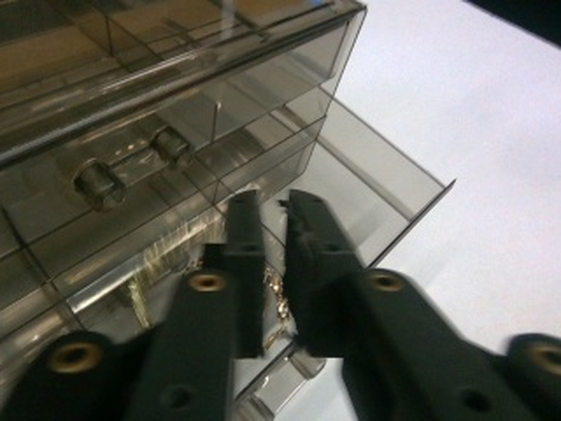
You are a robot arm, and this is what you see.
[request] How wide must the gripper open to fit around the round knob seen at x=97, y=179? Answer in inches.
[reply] 0.6 in
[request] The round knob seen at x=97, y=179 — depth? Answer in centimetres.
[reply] 10.3 cm
